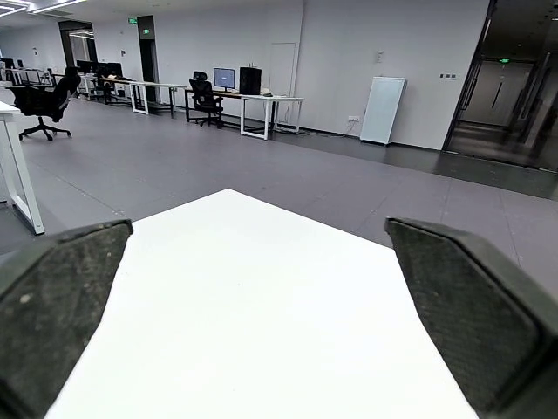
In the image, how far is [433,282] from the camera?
0.072 meters

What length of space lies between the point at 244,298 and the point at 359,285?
172mm

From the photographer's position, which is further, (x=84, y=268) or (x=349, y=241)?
(x=349, y=241)

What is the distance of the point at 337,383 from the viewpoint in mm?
253

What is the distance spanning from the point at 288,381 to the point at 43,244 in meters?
0.247

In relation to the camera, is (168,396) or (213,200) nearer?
(168,396)

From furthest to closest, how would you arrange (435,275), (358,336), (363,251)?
(363,251), (358,336), (435,275)

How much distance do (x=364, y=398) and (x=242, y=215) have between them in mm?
391

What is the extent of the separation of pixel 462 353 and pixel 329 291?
0.315 meters

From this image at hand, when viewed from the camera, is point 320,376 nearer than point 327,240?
Yes

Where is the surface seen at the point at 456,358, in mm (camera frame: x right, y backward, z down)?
(46, -66, 35)

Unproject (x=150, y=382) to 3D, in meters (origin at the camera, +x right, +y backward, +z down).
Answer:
(-0.110, -0.235, 0.145)

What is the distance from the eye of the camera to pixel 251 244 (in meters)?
0.458

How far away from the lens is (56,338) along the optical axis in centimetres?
6.2

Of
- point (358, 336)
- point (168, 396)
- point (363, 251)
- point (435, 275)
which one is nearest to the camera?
point (435, 275)

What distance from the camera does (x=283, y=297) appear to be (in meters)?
0.352

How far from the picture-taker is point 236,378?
24.7 cm

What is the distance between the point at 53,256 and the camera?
62 mm

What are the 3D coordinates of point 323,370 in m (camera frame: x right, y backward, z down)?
(0.049, -0.263, 0.151)

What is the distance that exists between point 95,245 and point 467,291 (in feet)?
0.321

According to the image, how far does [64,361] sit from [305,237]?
17.65 inches

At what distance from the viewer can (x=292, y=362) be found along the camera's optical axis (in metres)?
0.267

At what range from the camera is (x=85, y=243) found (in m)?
0.072
